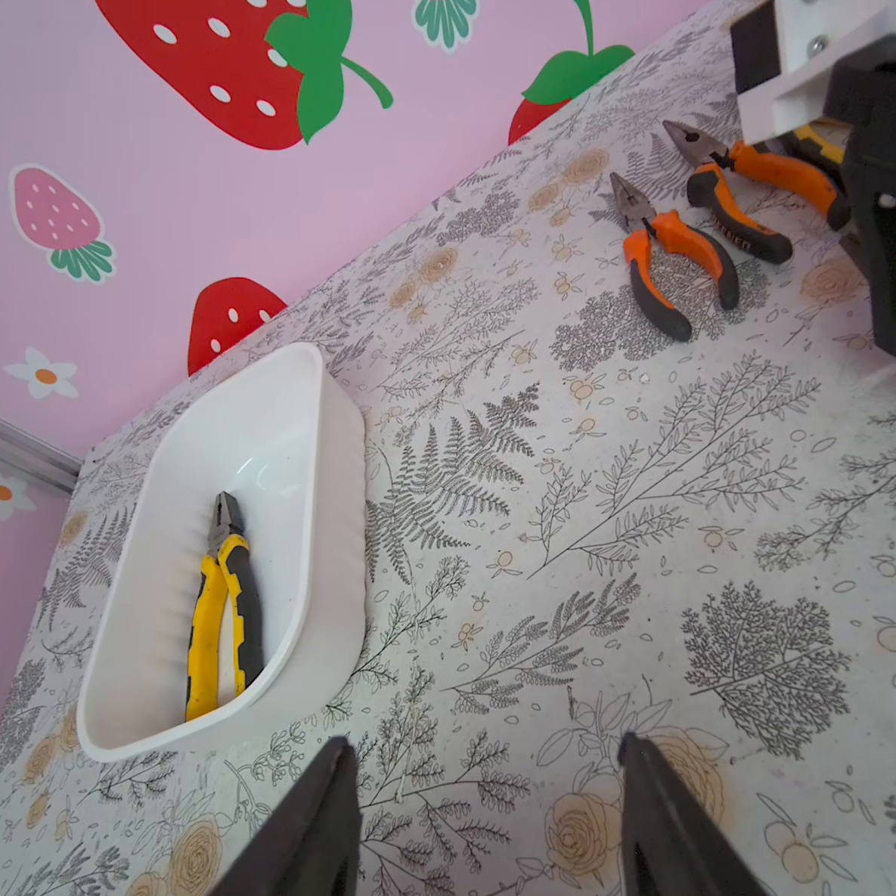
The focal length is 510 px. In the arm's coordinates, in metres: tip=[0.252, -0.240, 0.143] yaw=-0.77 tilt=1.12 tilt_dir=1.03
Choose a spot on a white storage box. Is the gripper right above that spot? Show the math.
White storage box: pixel (265, 442)
Spot straight below the gripper: (649, 797)
Error right in the image ≈ -0.268 m
Error up in the image ≈ 0.237 m
Image right, in the arm's axes = (cos(yaw), sin(yaw)) = (cos(-0.77), sin(-0.77)) = (0.718, -0.696)
Image up, in the arm's axes = (-sin(yaw), cos(yaw)) = (0.696, 0.718)
Move = error right × image right + error up × image up = -0.268 × (0.718, -0.696) + 0.237 × (0.696, 0.718) = (-0.027, 0.357) m
Target = tip + move = (0.252, -0.240) + (-0.027, 0.357) = (0.225, 0.117) m
Distance to move = √((-0.027)² + 0.357²) = 0.358 m
Lined up (within 0.02 m)? 0.358 ≥ 0.02, so no
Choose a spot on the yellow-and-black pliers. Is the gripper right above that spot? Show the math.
Yellow-and-black pliers: pixel (229, 581)
Spot straight below the gripper: (649, 797)
Error right in the image ≈ -0.251 m
Error up in the image ≈ 0.121 m
Image right, in the arm's axes = (cos(yaw), sin(yaw)) = (cos(-0.77), sin(-0.77)) = (0.718, -0.696)
Image up, in the arm's axes = (-sin(yaw), cos(yaw)) = (0.696, 0.718)
Move = error right × image right + error up × image up = -0.251 × (0.718, -0.696) + 0.121 × (0.696, 0.718) = (-0.096, 0.262) m
Target = tip + move = (0.252, -0.240) + (-0.096, 0.262) = (0.156, 0.022) m
Distance to move = √((-0.096)² + 0.262²) = 0.279 m
Lined up (within 0.02 m)? 0.279 ≥ 0.02, so no
